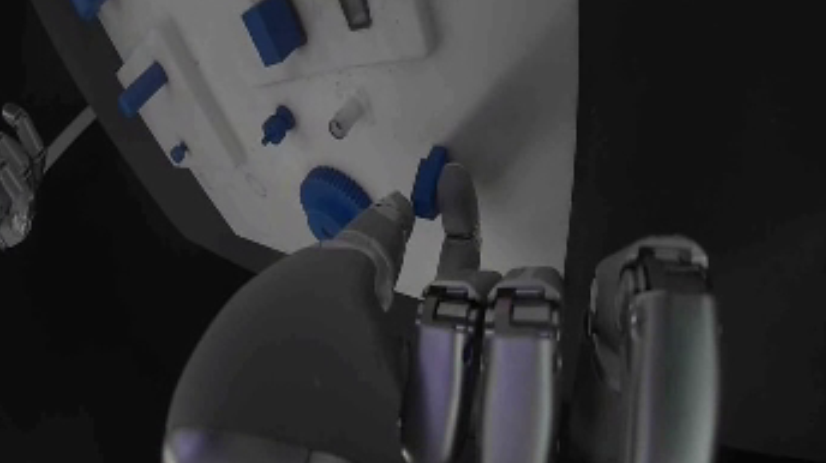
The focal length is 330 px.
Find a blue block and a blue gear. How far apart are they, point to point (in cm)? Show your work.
Blue block: at (277, 32), depth ≈ 12.0 cm
Blue gear: at (332, 200), depth ≈ 20.5 cm
Gap across the image ≈ 4.9 cm
Depth gap = 20.5 − 12.0 = 8.5 cm
Straight-line distance = √(gap across the image² + depth gap²) = √(4.9² + 8.5²) = 9.8 cm
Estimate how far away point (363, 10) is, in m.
0.110
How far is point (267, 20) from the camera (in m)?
0.115
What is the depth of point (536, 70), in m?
0.102
